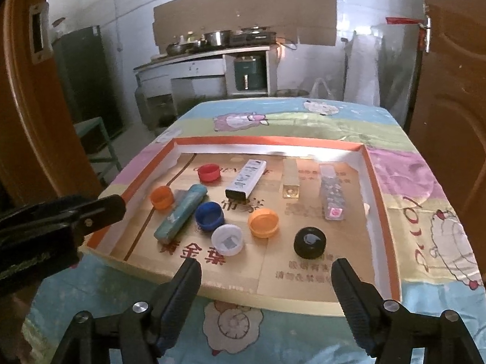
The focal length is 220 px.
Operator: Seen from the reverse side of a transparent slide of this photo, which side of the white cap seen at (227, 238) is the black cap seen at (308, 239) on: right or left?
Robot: Left
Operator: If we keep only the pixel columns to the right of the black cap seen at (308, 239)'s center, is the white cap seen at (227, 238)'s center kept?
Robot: No
